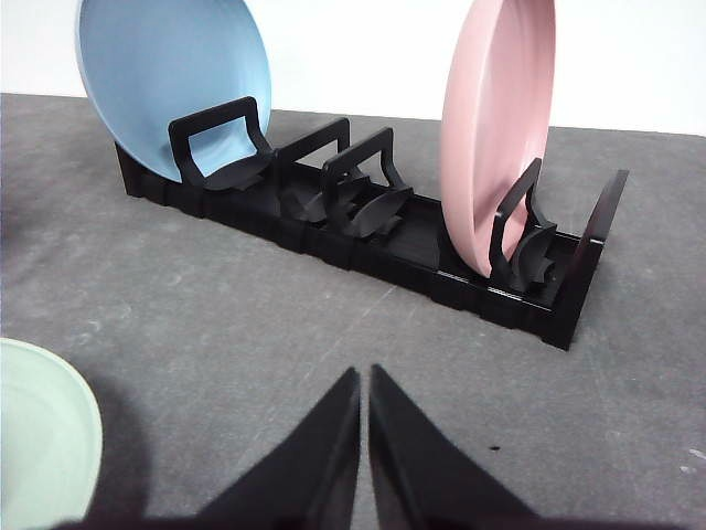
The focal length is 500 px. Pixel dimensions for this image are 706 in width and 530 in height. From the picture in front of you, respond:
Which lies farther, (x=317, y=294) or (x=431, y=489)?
(x=317, y=294)

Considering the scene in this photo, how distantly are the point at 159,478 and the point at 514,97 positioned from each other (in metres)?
0.339

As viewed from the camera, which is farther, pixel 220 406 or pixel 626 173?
pixel 626 173

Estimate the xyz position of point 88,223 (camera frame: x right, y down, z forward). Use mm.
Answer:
(-229, -34, 420)

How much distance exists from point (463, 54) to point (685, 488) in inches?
9.28

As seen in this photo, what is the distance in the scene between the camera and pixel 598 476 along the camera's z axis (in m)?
0.239

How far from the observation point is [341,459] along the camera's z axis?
84mm

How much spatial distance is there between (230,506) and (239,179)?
424 millimetres

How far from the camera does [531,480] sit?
0.774 ft

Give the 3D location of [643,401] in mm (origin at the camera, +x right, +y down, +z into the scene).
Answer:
(157, 77, 280)

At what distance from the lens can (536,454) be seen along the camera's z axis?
24.8 cm

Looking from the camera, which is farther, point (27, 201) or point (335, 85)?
point (335, 85)

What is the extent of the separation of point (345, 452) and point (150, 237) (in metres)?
0.363

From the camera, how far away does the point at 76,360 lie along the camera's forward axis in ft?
0.950

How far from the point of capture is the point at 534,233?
37.5 cm

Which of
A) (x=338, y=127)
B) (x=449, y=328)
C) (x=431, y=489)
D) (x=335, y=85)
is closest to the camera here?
(x=431, y=489)

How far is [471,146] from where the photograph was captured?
10.20 inches

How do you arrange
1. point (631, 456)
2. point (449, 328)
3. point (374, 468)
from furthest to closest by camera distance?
point (449, 328), point (631, 456), point (374, 468)

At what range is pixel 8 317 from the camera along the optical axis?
1.043ft

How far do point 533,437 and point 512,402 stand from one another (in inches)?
0.92

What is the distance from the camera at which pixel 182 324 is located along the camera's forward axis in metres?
0.319

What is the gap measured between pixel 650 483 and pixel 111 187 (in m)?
0.481

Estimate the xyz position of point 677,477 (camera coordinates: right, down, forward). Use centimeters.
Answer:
(15.2, 10.3, 24.0)
